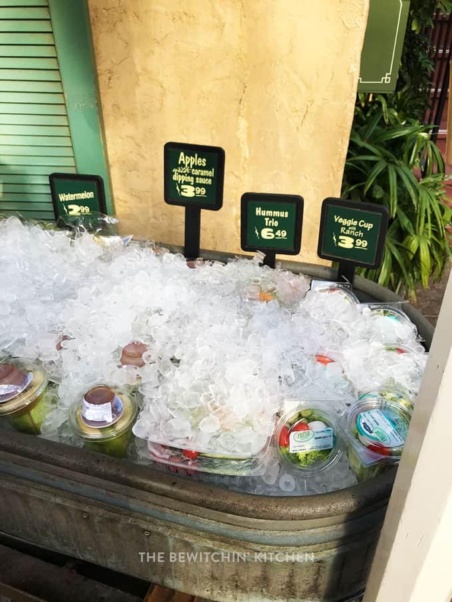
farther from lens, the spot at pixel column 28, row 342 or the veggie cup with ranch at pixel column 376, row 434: spot at pixel column 28, row 342
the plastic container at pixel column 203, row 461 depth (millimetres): 906
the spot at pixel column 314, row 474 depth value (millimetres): 898
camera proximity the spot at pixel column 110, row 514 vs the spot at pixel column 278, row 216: spot at pixel column 110, row 514
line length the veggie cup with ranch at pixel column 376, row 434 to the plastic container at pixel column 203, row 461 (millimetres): 243
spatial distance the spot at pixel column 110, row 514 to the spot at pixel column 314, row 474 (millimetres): 284
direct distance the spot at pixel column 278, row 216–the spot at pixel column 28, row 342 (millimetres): 519
